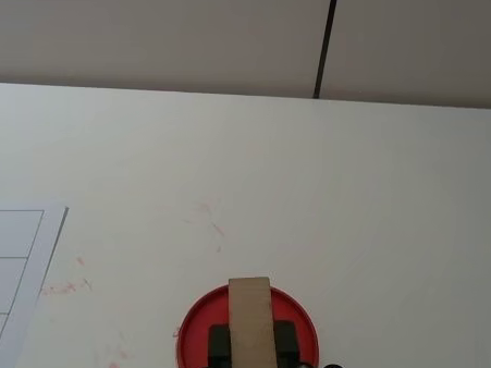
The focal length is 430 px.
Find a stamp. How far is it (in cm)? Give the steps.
Location: (252, 315)
Opposite edges: (230, 341), (273, 339)
Size in the image = √((273 − 230)² + (341 − 339)²) = 43 px
Real size ≈ 1.7 cm
Depth = focal length × real size ÷ size in the image = 430 × 1.7 ÷ 43 = 17.0 cm
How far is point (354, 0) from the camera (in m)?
0.311
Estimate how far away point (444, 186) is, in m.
0.303
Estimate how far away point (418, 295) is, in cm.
25.1
